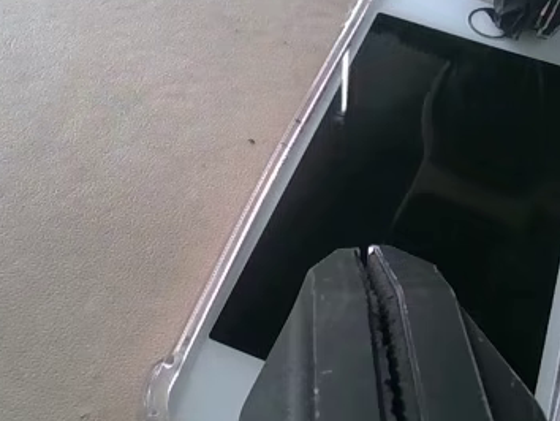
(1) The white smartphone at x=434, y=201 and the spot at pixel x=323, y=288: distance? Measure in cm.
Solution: ~4.1 cm
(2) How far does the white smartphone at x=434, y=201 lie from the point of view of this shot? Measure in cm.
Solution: ~11.9 cm
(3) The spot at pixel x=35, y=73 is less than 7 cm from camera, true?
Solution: no
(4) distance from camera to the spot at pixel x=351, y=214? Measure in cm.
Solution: ~11.7 cm
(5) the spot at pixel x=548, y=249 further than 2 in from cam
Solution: yes
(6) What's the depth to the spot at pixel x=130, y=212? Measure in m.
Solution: ~0.117 m
